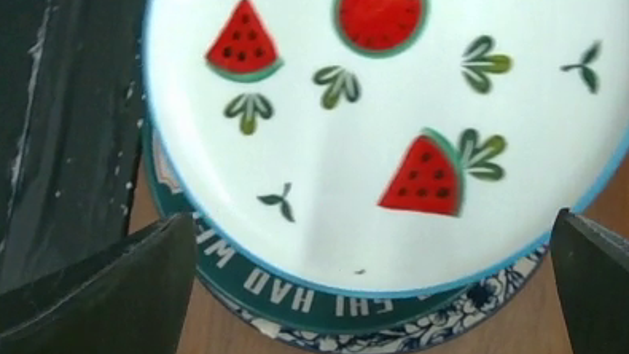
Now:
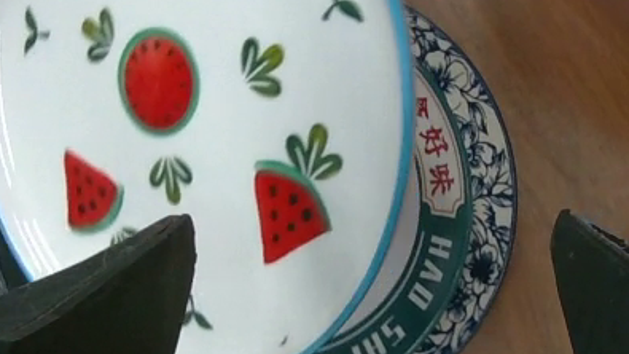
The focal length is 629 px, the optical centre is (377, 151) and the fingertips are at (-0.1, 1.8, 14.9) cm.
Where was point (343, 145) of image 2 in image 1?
[512, 165]
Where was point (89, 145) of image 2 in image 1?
[273, 10]
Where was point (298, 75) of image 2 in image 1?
[511, 92]
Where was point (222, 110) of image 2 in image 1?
[423, 69]
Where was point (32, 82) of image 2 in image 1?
out of view
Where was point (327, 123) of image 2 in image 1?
[509, 141]
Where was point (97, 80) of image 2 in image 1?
out of view
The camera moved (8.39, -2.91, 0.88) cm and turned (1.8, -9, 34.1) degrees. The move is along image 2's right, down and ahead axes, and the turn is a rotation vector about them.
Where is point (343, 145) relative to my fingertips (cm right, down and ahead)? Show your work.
Same point in image 1: (512, 165)
Lens distortion: small
With the camera's turn undone = (512, 165) rotated by (-1.8, 9, -34.1) degrees = (603, 74)
Shift in x = 603 − 343 = 260 px
Pixels from centre = 603 − 377 = 226 px
Depth = (focal length × move right − pixels from centre × move ahead) / shift = (629 × 8.39 − 226 × 0.88) / 260 = (5277.31 − 198.88) / 260 = 5078.43 / 260 = 19.5 cm
Right of the camera = (x − centre x) × depth / focal length = (343 − 377) × 19.5 / 629 = -1.1 cm
Down from the camera = (y − centre y) × depth / focal length = (145 − 151) × 19.5 / 629 = -0.2 cm
From the fingertips = (right, down, depth) − fingertips = (-1.1, -0.2, 19.5) − (-0.1, 1.8, 14.9) = (-1.0, -2.0, 4.6) cm
If I closed now, would that point be between the fingertips? no
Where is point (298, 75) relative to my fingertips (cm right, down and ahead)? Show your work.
Same point in image 1: (511, 92)
Lens distortion: small
With the camera's turn undone = (511, 92) rotated by (-1.8, 9, -34.1) degrees = (558, 12)
Shift in x = 558 − 298 = 260 px
Pixels from centre = 558 − 377 = 181 px
Depth = (focal length × move right − pixels from centre × move ahead) / shift = (629 × 8.39 − 181 × 0.88) / 260 = (5277.31 − 159.28) / 260 = 5118.03 / 260 = 19.7 cm
Right of the camera = (x − centre x) × depth / focal length = (298 − 377) × 19.7 / 629 = -2.5 cm
Down from the camera = (y − centre y) × depth / focal length = (75 − 151) × 19.7 / 629 = -2.4 cm
From the fingertips = (right, down, depth) − fingertips = (-2.5, -2.4, 19.7) − (-0.1, 1.8, 14.9) = (-2.4, -4.2, 4.8) cm
If I closed now, would that point be between the fingertips? no
